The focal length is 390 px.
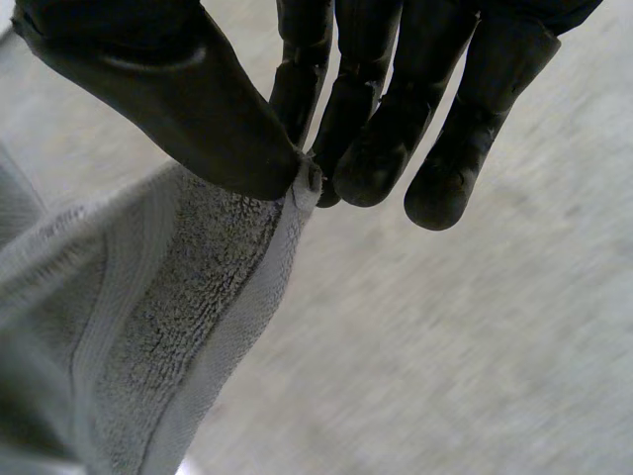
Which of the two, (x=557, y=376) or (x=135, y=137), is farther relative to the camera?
(x=135, y=137)

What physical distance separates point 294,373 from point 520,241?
1.127ft

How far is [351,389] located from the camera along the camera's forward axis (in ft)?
1.658

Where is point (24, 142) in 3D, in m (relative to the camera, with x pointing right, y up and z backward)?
(-0.515, 0.163, -0.688)

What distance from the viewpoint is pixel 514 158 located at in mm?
521

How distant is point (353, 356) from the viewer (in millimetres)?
512

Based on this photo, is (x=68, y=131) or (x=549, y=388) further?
(x=68, y=131)

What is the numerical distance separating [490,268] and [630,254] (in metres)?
0.164

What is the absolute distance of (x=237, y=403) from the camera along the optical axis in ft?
1.736

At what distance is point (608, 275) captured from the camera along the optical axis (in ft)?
1.552

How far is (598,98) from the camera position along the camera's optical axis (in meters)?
0.515

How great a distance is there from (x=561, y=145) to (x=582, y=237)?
0.125 meters

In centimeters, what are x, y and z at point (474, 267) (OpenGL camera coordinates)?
(20.9, -4.3, -50.5)

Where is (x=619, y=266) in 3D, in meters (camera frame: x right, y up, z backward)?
(0.376, -0.040, -0.473)

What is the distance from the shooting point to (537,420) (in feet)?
1.507

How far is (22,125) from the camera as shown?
2.284ft

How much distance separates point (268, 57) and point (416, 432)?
1.927 feet

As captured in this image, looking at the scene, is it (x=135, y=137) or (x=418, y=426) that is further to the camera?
(x=135, y=137)

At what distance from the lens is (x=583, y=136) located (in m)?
0.510

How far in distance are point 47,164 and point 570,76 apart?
2.716 ft

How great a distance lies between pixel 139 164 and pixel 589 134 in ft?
2.160
